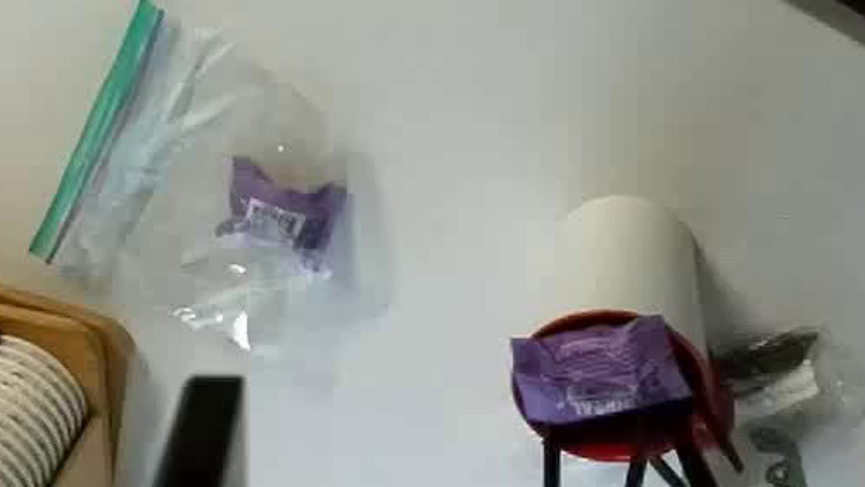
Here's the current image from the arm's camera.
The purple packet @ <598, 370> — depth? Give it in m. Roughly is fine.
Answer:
0.55 meters
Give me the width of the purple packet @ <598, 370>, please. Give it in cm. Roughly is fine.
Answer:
4 centimeters
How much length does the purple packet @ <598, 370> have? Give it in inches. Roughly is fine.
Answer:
3 inches
